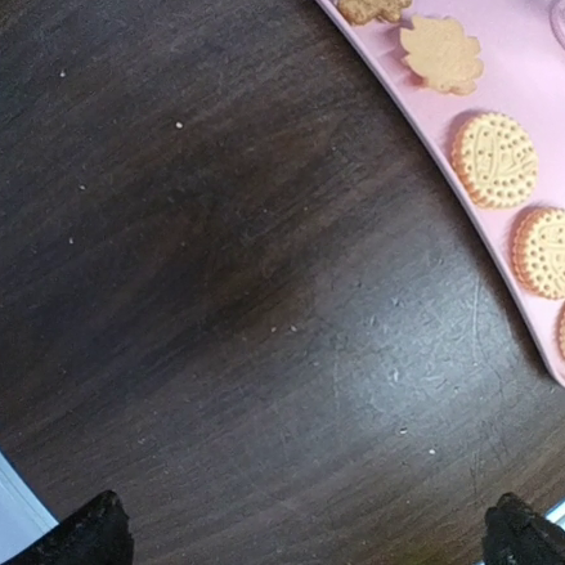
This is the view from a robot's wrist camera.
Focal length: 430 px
Query: If the image were rotated a full 360 degrees, which side would the tan cookie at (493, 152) be on, right or left?
Result: right
Query: If the robot shifts sideways to the camera's left, does it go toward or away from the tan cookie?
Result: away from
